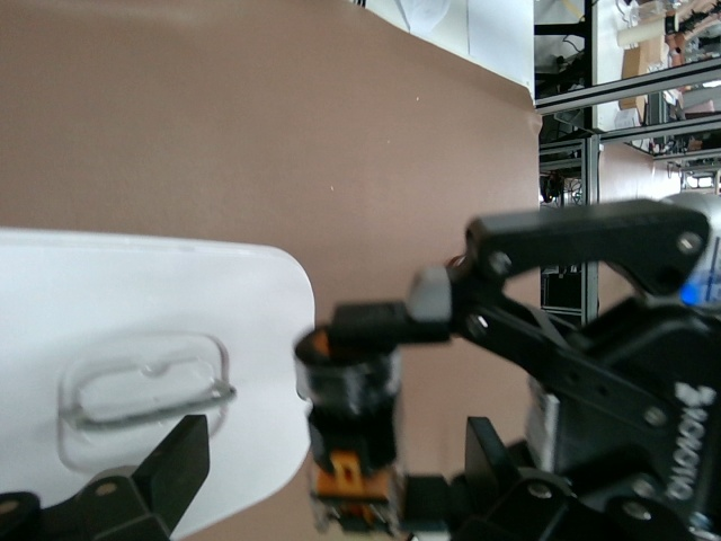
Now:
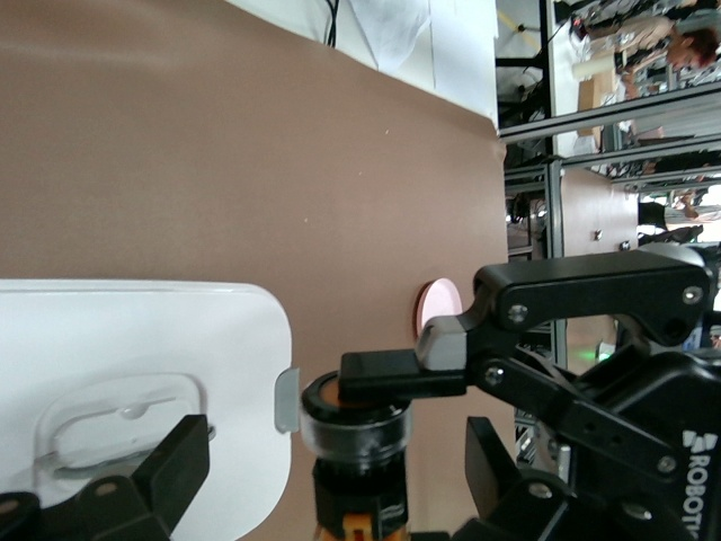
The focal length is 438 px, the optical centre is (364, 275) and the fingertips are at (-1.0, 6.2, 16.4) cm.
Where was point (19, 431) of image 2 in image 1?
[44, 382]
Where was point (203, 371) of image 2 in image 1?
[225, 333]
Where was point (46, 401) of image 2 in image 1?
[70, 355]
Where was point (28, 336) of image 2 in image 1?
[51, 289]
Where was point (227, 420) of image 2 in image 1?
[248, 383]
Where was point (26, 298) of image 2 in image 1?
[48, 250]
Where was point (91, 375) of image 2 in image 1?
[113, 332]
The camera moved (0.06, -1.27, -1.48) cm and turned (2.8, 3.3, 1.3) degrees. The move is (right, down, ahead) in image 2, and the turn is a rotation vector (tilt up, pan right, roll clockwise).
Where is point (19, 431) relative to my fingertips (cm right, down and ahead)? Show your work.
Match in image 1: (44, 382)
Lens distortion: small, but the parallax is too slight for a reliable depth
Depth ≈ 27.4 cm
Right of the camera ≈ -21.8 cm
Down from the camera ≈ 9.8 cm
From the fingertips = (right, down, depth) - fingertips = (-21.8, 9.8, 27.4) - (-1.0, 6.2, 16.4) = (-20.8, 3.6, 11.0) cm
If I closed now, would that point be between the fingertips? no
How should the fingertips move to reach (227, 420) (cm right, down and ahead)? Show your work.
Match in image 1: (248, 383)
Lens distortion: small
With the camera's turn undone = (248, 383) rotated by (-2.8, -3.3, -1.3) degrees = (222, 411)
Disparity in y = 411 - 420 = -9 px, too small to triangulate
Depth ≈ 38.9 cm
Right of the camera ≈ -12.3 cm
Down from the camera ≈ 13.0 cm
From the fingertips = (right, down, depth) - fingertips = (-12.3, 13.0, 38.9) - (-1.0, 6.2, 16.4) = (-11.3, 6.8, 22.5) cm
If I closed now, would that point be between the fingertips? no
